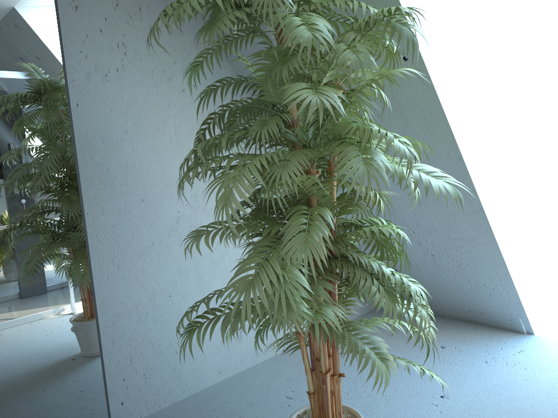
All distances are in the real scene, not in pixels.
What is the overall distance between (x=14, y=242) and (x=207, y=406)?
123 cm

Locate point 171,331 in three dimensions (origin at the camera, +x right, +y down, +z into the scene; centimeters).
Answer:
(-56, 64, 251)

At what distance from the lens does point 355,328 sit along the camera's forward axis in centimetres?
157

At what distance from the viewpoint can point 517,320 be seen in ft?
9.80

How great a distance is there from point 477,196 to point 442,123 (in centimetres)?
46

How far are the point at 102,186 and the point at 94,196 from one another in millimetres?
61

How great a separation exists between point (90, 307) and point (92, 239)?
32cm

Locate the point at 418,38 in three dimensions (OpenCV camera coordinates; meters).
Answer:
(0.58, -0.71, 2.00)

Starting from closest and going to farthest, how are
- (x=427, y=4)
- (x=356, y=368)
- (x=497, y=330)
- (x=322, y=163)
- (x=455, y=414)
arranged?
(x=322, y=163) → (x=427, y=4) → (x=455, y=414) → (x=356, y=368) → (x=497, y=330)

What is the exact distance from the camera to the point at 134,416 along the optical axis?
2381 millimetres

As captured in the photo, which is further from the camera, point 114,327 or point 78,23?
point 114,327

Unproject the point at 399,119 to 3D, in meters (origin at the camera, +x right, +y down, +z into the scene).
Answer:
(0.58, -0.43, 2.34)

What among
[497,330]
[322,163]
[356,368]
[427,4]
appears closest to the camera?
[322,163]

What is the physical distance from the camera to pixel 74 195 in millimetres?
2168

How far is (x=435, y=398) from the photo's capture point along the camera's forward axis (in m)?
2.36

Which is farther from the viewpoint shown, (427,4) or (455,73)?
(455,73)

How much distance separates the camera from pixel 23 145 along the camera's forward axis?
79.6 inches

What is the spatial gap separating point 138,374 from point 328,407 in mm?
1111

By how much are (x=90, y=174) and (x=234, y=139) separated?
95cm

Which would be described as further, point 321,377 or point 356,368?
point 356,368

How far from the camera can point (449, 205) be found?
2.58m

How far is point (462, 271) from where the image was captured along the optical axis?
2943 millimetres

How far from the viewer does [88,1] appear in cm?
218
